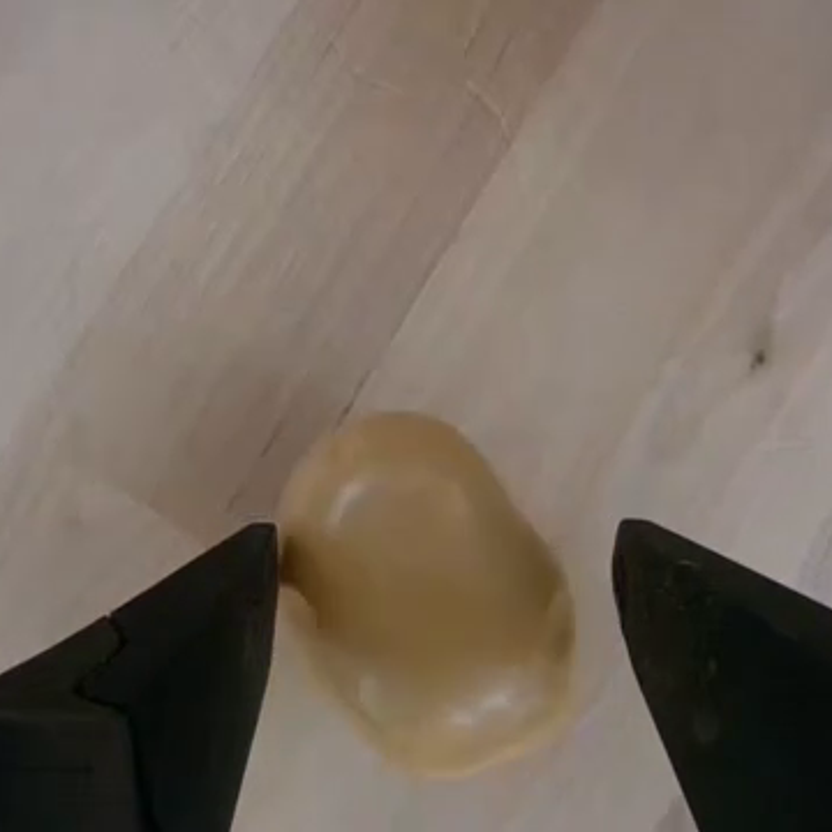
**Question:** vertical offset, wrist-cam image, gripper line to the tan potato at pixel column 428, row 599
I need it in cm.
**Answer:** down by 0.8 centimetres

